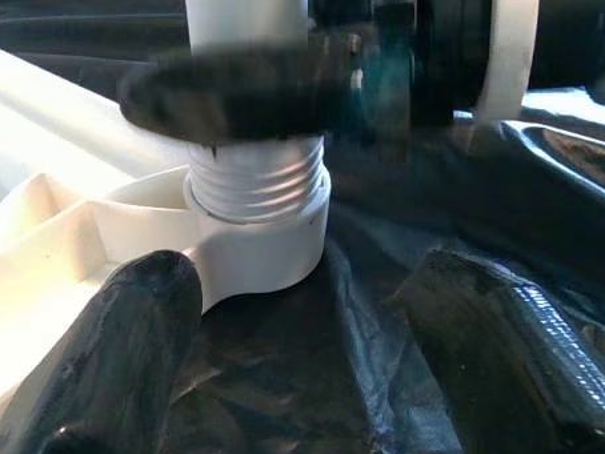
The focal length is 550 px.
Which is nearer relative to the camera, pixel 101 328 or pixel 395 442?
pixel 101 328

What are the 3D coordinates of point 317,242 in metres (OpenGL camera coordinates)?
(0.005, -0.005, -0.178)

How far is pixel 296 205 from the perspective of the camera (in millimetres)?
162

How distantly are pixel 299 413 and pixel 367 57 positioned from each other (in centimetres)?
9.5

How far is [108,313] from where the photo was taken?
0.073 m

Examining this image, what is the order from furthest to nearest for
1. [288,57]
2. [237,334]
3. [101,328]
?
[237,334] → [288,57] → [101,328]

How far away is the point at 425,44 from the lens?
0.127m

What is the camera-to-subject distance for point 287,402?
0.499ft

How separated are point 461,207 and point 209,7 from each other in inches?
4.91

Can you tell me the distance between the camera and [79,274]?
0.165m

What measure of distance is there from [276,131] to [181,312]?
5.4cm

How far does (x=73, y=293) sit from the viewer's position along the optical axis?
161mm

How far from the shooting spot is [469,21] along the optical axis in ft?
0.406

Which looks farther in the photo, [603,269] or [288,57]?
[603,269]

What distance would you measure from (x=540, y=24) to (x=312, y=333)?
10.3cm

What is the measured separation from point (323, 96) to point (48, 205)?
11.7cm

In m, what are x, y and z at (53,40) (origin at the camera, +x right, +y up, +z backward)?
(-0.160, 0.121, -0.337)

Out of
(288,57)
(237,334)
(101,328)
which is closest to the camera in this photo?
(101,328)

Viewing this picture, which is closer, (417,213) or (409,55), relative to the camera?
(409,55)

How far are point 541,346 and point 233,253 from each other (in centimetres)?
10.8

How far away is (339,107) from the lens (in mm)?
124

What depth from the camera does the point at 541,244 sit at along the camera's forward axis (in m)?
0.201

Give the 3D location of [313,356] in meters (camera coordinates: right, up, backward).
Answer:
(0.003, -0.039, -0.163)
